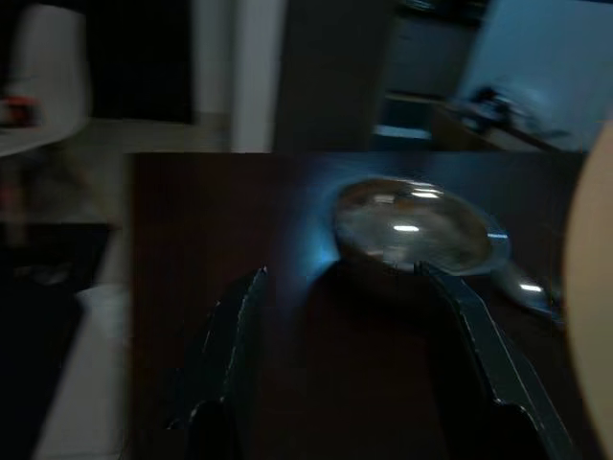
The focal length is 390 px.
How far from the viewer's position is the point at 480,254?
36.2 centimetres

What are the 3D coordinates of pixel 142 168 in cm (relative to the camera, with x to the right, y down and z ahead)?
(-20.9, -7.7, 48.9)

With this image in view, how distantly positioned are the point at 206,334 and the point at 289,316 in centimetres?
24.7

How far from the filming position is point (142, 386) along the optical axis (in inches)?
10.09

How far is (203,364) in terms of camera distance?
0.237 ft

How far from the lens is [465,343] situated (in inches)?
3.04

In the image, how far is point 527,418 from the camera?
2.49 inches

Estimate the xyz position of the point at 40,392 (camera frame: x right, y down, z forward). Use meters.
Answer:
(-0.636, 0.385, 0.923)

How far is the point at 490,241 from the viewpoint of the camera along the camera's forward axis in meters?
0.367

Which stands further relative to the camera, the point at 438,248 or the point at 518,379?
the point at 438,248

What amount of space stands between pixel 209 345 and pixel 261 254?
0.307m

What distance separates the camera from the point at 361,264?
326 mm

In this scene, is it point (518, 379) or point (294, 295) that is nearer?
point (518, 379)

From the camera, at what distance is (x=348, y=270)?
0.352 m

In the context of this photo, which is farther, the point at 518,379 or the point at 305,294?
the point at 305,294

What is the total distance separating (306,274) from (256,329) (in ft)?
0.891

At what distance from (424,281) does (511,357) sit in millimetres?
32

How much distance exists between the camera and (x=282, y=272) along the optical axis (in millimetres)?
364

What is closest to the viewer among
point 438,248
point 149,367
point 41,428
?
point 149,367

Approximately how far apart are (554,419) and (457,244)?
0.331 metres

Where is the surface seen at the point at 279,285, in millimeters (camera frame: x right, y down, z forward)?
(-27, 50, 350)

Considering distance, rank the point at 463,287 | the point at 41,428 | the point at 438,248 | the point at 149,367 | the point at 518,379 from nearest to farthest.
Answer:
the point at 518,379 → the point at 463,287 → the point at 149,367 → the point at 438,248 → the point at 41,428
